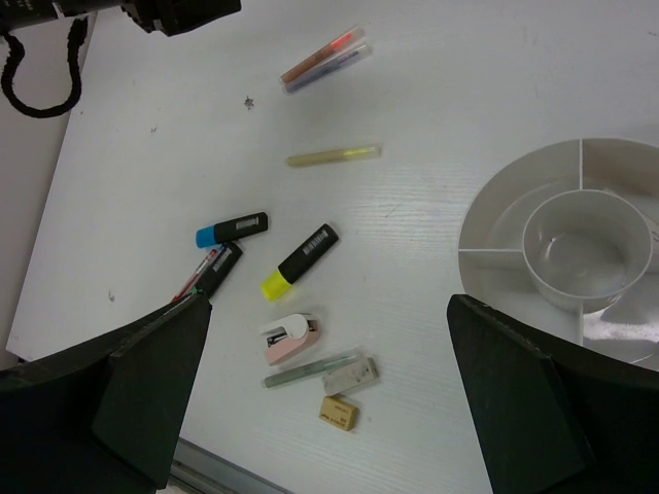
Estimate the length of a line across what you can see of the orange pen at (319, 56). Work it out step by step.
Real size ≈ 11.7 cm
Endpoints: (281, 81), (361, 29)
Apparent size = √((361 - 281)² + (81 - 29)²) = 95 px
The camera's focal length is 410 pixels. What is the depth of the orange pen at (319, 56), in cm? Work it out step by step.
Distance from the camera = focal length × real size / apparent size = 410 × 11.7 / 95 = 50.5 cm
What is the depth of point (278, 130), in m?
0.512
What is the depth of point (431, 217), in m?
0.388
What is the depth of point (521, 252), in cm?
25.6
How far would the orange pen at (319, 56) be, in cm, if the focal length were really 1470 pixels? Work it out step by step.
Distance from the camera = focal length × real size / apparent size = 1470 × 11.7 / 95 = 181.0 cm
